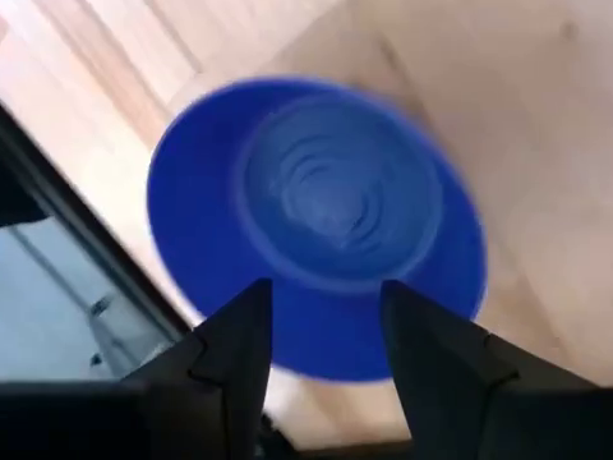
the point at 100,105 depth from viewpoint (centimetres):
18.6
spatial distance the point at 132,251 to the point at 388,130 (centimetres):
15.7
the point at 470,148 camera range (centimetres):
14.3
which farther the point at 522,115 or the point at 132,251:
point at 132,251
